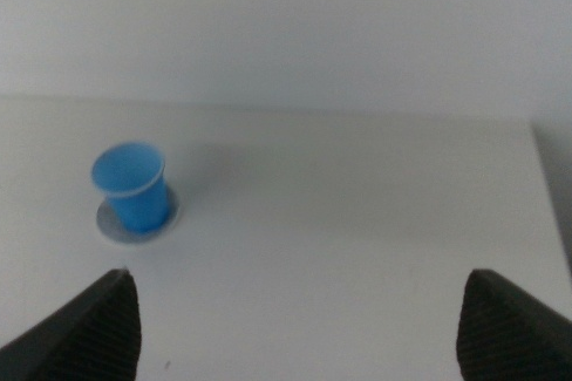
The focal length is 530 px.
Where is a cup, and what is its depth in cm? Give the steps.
Location: (128, 168)
Edges: (125, 143), (134, 232)
Span in pixels = sqrt((134 - 125)^2 + (232 - 143)^2) = 89 px
Actual span ≈ 9.3 cm
Depth = focal length * actual span / span in pixels = 530 * 9.3 / 89 = 55.4 cm
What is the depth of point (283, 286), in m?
0.51
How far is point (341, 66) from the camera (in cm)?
63.4
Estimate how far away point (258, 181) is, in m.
0.61
